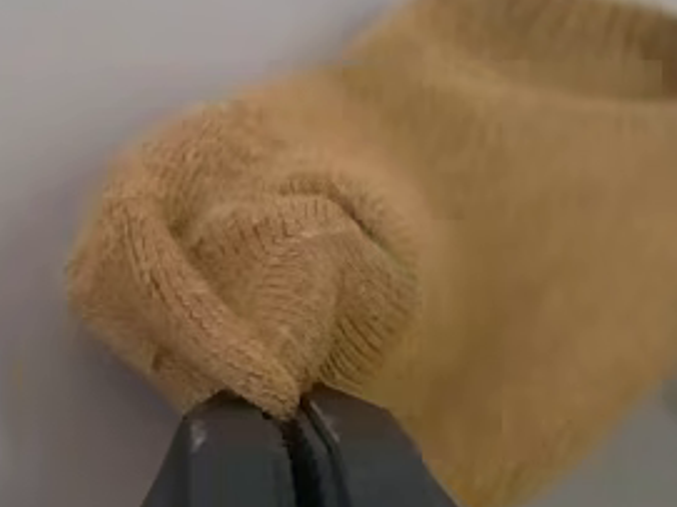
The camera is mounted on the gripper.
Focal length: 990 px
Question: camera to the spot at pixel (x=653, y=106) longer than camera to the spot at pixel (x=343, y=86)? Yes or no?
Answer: Yes

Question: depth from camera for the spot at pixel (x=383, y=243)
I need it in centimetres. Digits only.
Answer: 11.4

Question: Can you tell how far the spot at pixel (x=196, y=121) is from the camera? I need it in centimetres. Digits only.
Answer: 12.6

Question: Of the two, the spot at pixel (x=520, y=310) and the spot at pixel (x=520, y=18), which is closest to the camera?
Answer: spot at pixel (x=520, y=310)

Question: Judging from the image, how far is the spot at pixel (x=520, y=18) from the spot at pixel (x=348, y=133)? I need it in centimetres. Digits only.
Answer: 6.6

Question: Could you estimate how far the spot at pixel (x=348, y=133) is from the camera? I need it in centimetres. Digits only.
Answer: 15.3

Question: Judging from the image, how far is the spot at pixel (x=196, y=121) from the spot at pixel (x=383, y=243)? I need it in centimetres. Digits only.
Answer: 3.0

